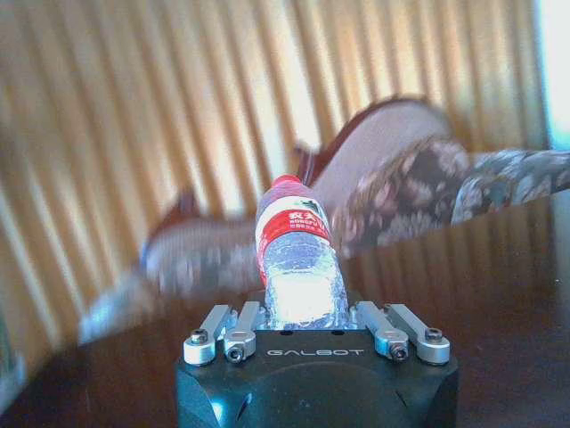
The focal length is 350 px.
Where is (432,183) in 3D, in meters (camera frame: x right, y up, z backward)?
(0.624, 0.151, -1.501)

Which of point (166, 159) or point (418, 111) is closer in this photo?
point (418, 111)

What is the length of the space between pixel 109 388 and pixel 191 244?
116.4 cm

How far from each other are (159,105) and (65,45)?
1.858ft

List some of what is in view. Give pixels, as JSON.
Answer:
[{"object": "bottle", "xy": [299, 259]}]

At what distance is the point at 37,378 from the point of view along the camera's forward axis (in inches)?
16.06

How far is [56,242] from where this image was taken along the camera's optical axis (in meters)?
2.02

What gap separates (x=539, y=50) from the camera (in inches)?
92.52

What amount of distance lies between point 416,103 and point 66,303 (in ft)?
7.42

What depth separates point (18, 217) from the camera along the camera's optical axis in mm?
1966

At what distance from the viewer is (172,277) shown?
1.37 meters

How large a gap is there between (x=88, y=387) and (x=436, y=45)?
263.9cm

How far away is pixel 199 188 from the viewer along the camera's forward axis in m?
2.13

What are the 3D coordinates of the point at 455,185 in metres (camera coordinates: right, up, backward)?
(0.721, 0.139, -1.494)

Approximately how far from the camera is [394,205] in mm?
1490

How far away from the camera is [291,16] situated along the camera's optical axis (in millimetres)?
2069

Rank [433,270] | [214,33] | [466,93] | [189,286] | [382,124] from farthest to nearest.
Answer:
[466,93]
[214,33]
[382,124]
[189,286]
[433,270]

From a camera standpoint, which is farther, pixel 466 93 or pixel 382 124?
pixel 466 93
